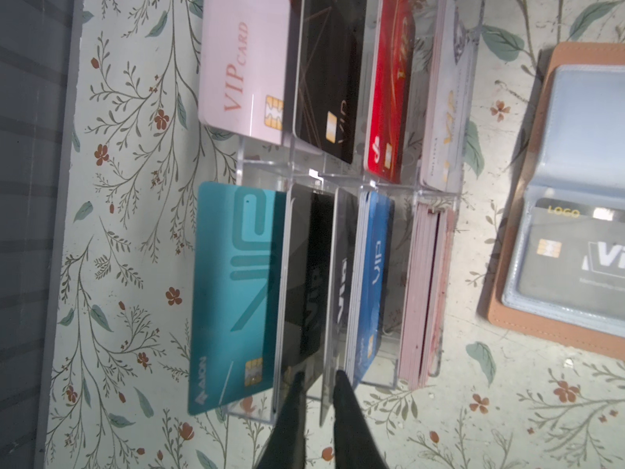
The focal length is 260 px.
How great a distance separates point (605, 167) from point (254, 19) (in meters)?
0.190

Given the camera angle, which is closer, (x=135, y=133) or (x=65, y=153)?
(x=135, y=133)

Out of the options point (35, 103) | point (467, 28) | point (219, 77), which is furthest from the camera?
point (35, 103)

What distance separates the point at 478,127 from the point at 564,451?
0.198 m

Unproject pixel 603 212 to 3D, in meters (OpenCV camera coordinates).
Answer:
(0.160, -0.011, 0.140)

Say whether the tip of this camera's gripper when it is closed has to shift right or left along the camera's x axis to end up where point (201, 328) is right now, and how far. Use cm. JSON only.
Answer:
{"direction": "left", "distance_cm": 4.4}

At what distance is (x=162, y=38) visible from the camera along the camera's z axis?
231 mm

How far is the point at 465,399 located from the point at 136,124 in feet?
1.105

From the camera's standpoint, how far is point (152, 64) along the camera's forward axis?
0.236 m

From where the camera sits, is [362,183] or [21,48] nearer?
[362,183]

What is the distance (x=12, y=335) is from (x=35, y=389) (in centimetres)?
7.9

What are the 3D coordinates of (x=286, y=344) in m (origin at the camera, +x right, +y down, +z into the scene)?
(-0.010, 0.041, 0.107)

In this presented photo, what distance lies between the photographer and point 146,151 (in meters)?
0.243

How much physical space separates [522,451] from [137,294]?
12.79 inches

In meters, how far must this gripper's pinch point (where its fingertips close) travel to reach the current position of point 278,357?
0.019

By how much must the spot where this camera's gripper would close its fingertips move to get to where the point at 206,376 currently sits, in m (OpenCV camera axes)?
(-0.044, 0.002, 0.012)

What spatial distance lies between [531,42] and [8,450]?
618 mm

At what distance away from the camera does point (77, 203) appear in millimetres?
270

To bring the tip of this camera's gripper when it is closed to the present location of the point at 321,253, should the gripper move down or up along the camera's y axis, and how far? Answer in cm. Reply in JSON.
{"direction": "up", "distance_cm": 4.3}

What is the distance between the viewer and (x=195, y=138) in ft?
0.746

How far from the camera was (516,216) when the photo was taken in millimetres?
161

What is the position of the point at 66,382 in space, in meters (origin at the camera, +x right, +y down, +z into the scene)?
(-0.264, 0.148, 0.289)

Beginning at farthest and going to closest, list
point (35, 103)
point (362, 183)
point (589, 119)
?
point (35, 103) → point (589, 119) → point (362, 183)

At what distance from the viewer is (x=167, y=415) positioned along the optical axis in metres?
0.251

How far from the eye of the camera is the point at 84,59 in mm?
257

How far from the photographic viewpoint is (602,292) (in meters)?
0.142

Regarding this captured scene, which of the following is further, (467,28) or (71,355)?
(71,355)
